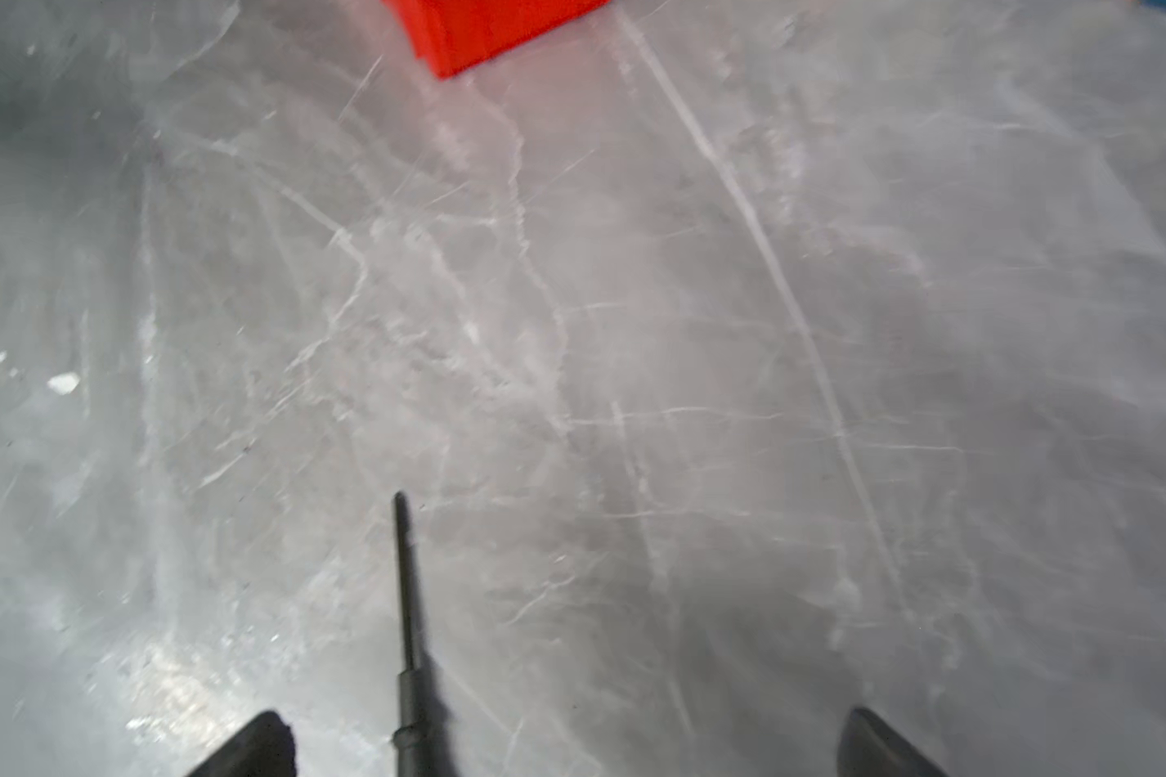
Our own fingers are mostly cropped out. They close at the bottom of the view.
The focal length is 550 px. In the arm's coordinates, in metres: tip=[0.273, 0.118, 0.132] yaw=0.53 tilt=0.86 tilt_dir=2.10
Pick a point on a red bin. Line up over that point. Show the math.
Red bin: at (476, 2)
Going straight down, the gripper lands at: (542, 710)
Offset right in the picture: about -0.034 m
Offset up in the picture: about 0.302 m
Picture right, in the arm's axes = (cos(yaw), sin(yaw)) = (cos(0.53), sin(0.53)) = (0.863, 0.506)
Picture up, in the arm's axes = (-sin(yaw), cos(yaw)) = (-0.506, 0.863)
Move = offset right * picture right + offset up * picture up = -0.034 * (0.863, 0.506) + 0.302 * (-0.506, 0.863) = (-0.182, 0.243) m
Goal = tip + move = (0.273, 0.118) + (-0.182, 0.243) = (0.091, 0.361) m
Distance to move = sqrt((-0.182)^2 + 0.243^2) = 0.304 m
Lined up already (within 0.02 m)? 0.304 >= 0.02, so no
